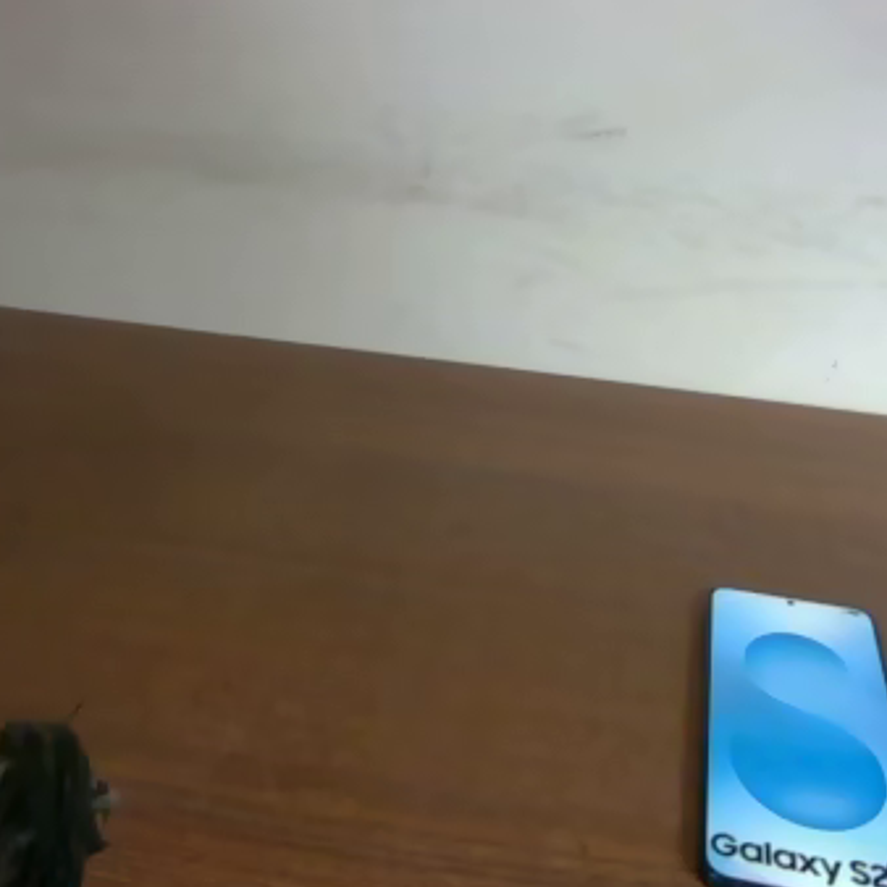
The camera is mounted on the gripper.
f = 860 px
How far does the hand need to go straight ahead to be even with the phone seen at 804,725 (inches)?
7 in

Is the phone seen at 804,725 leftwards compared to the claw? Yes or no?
no

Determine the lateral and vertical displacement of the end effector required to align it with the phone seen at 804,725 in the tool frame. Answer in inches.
right: 5 in, down: 6 in

